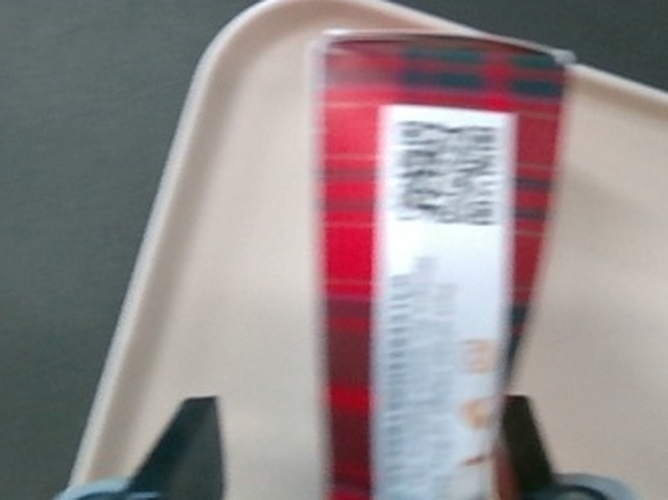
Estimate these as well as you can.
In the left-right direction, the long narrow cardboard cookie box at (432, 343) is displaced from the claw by 16 mm to the right.
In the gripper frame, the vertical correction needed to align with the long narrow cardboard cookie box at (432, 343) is 33 mm up.
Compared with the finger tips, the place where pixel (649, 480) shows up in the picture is lower.
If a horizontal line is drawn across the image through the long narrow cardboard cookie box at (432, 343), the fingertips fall below it.
